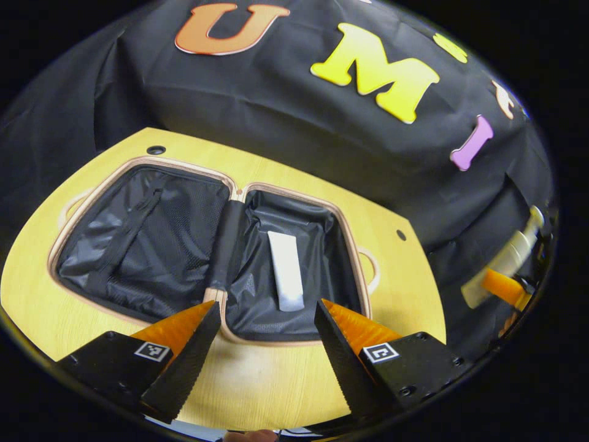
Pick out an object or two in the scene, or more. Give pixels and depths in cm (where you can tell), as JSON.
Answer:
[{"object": "suitcase", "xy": [157, 246], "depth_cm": 20.5}, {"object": "white tube", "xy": [286, 269], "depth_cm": 29.5}, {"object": "pump bottle", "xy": [507, 261]}, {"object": "wooden table", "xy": [35, 295]}]

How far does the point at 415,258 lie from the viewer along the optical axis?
0.556 meters

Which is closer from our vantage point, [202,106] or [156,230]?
[156,230]

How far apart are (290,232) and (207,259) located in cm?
18.8

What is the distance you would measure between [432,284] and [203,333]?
684mm

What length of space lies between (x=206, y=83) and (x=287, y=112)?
0.248 m

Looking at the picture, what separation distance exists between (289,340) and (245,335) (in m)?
0.056

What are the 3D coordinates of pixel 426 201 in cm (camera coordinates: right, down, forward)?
(55.1, -9.3, 68.2)

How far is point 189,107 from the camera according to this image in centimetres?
41.3

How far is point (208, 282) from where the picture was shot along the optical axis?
0.191 meters

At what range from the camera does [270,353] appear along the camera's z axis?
0.210m

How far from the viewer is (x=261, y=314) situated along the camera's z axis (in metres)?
0.240

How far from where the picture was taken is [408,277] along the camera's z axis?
1.530 ft

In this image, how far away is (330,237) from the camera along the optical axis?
1.294ft

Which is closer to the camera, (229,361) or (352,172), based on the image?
(229,361)

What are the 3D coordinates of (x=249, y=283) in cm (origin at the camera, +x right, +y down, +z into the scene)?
(-6.3, 10.3, 26.4)

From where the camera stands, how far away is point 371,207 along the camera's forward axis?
642mm

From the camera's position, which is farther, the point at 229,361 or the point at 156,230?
the point at 156,230
